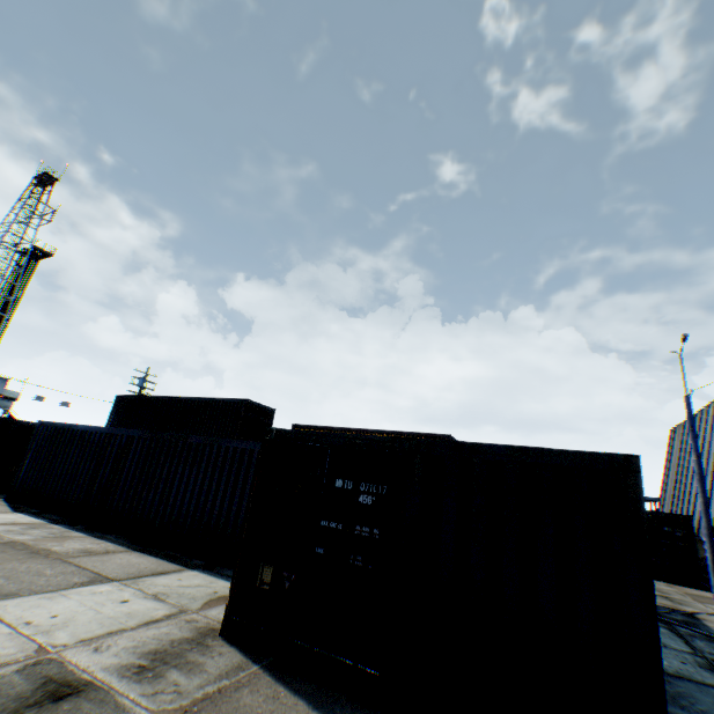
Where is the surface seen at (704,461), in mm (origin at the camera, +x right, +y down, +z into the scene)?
(24423, 7354, 25697)

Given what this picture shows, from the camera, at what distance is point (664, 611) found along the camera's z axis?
10783 millimetres

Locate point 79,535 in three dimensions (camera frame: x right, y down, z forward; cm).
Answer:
(-754, 486, 1020)

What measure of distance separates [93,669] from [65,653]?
0.55 m

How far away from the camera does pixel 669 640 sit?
318 inches

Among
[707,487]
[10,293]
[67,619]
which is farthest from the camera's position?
[10,293]

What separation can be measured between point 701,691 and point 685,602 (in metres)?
9.72

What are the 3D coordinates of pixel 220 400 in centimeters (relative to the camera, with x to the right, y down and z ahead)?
(-806, 263, 2205)

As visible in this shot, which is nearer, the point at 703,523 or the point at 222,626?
the point at 222,626

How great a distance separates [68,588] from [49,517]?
24.6 ft

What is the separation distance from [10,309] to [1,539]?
50.0 m

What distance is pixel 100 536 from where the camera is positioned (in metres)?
10.4

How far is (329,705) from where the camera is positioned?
13.3 feet

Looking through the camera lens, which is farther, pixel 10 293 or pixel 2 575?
pixel 10 293

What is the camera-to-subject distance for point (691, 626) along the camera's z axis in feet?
31.2

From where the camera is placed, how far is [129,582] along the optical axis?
704cm

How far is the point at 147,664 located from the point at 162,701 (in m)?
0.81

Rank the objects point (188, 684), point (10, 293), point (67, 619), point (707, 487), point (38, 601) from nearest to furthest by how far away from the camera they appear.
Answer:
point (188, 684)
point (67, 619)
point (38, 601)
point (707, 487)
point (10, 293)

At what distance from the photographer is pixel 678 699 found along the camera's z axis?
5327mm

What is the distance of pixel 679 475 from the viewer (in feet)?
98.0

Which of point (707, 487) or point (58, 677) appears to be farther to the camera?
point (707, 487)

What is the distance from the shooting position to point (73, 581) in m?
6.72

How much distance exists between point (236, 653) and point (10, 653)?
248 cm
